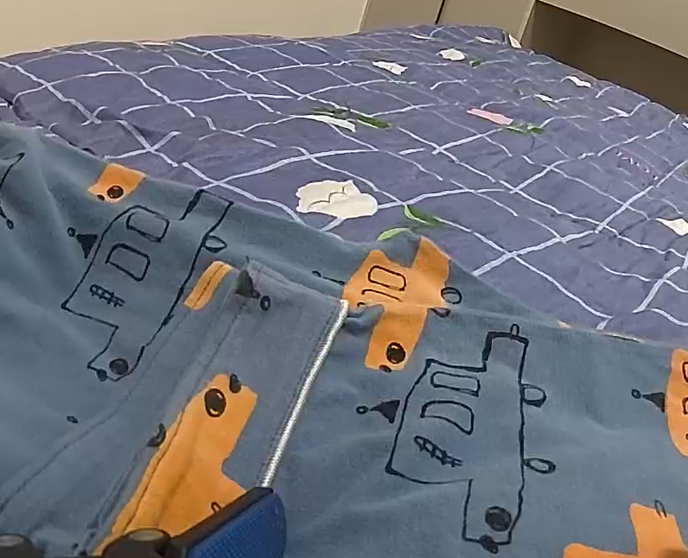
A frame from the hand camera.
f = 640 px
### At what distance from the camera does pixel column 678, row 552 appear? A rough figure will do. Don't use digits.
Thirteen centimetres.

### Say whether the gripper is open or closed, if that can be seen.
It can't be told from this photo, as only a part of the gripper shows at the bottom edge.

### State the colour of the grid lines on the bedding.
The grid lines on the bedding are white.

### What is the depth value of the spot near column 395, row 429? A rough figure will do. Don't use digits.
Eighteen centimetres.

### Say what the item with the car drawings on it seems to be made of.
It seems to be made of soft fabric.

